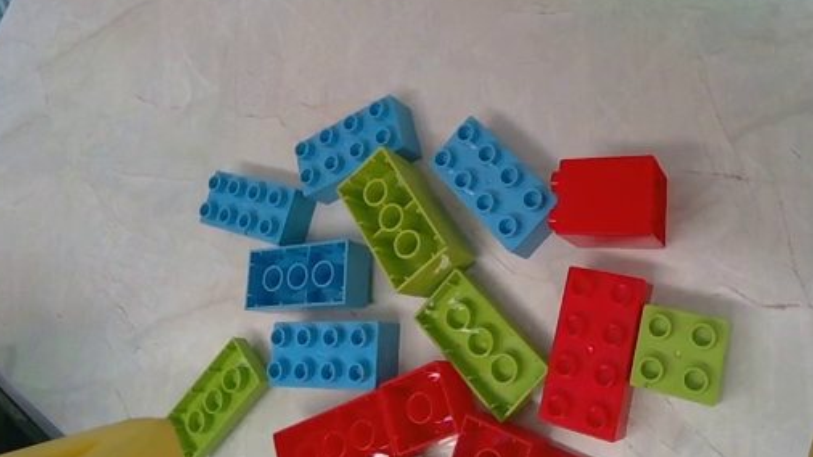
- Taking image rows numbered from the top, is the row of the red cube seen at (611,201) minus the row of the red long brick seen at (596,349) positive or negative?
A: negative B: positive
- A
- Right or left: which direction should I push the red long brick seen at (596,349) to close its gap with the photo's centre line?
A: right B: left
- B
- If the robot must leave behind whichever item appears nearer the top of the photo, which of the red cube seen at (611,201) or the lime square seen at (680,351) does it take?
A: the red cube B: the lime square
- B
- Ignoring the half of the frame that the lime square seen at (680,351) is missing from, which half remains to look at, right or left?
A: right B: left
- A
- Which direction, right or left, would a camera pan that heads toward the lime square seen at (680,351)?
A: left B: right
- B
